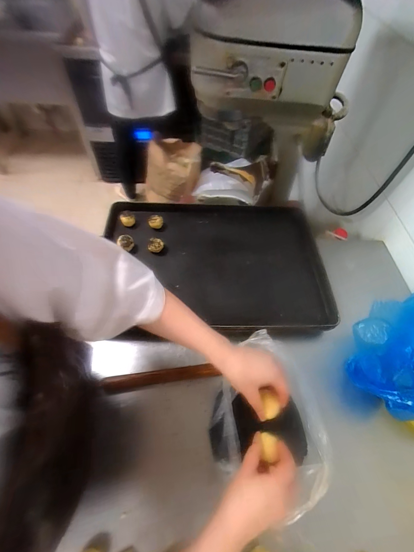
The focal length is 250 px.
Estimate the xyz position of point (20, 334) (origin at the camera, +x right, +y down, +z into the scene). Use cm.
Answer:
(-17.8, 5.6, 24.2)

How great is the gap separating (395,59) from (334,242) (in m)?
0.560

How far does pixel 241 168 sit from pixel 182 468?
1.098 meters

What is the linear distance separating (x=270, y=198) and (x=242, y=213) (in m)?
0.342

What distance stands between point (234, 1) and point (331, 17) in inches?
8.98

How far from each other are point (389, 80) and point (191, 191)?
2.977 feet

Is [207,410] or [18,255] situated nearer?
[18,255]

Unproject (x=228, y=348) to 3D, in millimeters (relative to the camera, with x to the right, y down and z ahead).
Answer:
(33, 110, 385)

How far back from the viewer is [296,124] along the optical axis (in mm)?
793

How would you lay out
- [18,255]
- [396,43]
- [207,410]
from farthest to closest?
[396,43] > [207,410] > [18,255]

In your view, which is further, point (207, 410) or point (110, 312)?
point (207, 410)

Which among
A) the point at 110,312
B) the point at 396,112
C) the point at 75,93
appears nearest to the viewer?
the point at 110,312

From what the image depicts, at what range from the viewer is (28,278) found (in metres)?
0.239

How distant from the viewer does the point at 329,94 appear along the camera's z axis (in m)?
0.704

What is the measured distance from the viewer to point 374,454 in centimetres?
61.5

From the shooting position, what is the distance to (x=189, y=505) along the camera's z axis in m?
0.454

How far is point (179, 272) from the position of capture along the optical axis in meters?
0.668

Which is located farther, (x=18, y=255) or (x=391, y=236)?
(x=391, y=236)

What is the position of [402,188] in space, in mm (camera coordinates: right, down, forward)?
(592, -266, 768)

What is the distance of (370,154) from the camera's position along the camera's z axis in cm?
92.5

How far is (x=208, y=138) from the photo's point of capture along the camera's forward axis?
4.660ft

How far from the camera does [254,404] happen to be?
16.13 inches

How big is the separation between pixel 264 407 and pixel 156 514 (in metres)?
0.275
